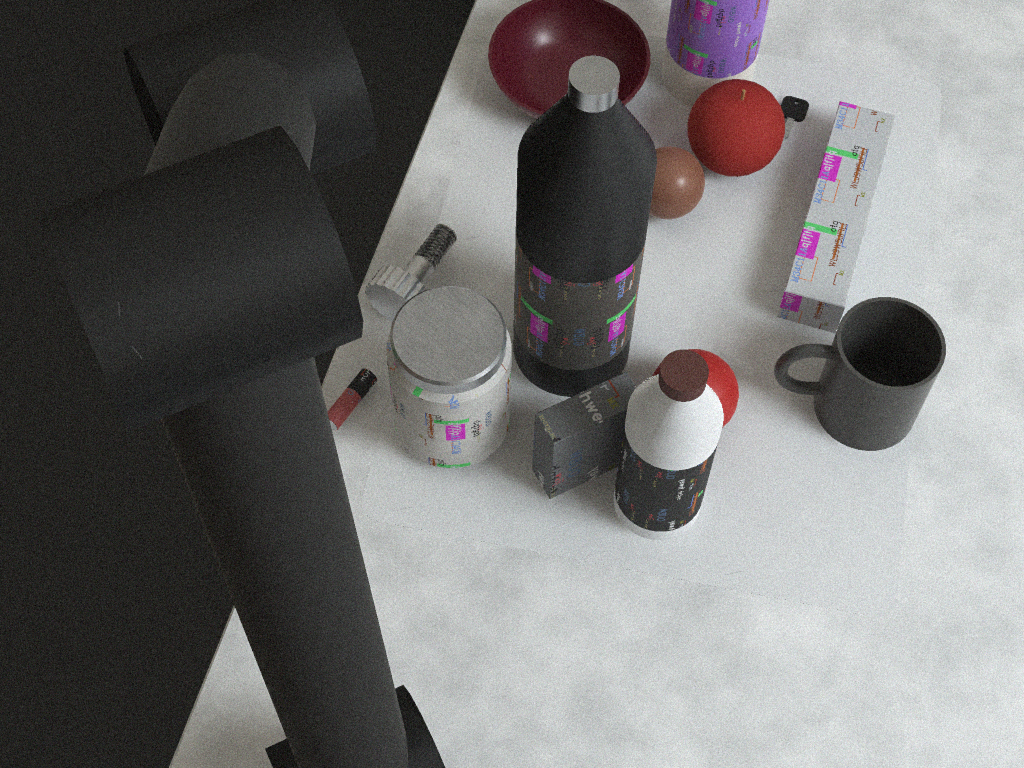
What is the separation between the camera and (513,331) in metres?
1.188

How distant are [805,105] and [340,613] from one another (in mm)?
753

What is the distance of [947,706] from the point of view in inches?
42.02

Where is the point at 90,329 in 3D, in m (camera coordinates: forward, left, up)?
(0.515, 0.137, 0.018)

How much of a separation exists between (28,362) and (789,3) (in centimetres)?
102.5

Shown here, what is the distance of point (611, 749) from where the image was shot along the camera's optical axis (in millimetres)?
1050

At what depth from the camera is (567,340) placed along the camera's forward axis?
3.643 ft

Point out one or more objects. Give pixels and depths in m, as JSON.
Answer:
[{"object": "bolt", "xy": [413, 275], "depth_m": 1.192}, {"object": "ball", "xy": [676, 183], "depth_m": 1.215}]

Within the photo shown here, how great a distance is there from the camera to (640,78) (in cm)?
128.9

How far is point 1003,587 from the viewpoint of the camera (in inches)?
43.70

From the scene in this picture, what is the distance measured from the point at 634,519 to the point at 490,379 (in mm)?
147

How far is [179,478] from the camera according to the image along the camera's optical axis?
1.834 metres

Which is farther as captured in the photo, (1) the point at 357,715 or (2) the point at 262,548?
(1) the point at 357,715

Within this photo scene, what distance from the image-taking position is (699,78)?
1284mm

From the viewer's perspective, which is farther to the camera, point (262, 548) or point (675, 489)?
point (675, 489)

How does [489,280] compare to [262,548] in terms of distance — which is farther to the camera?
[489,280]

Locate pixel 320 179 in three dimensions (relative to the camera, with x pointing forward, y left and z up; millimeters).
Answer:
(2045, 247, 264)

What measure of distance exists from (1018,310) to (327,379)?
0.532 metres
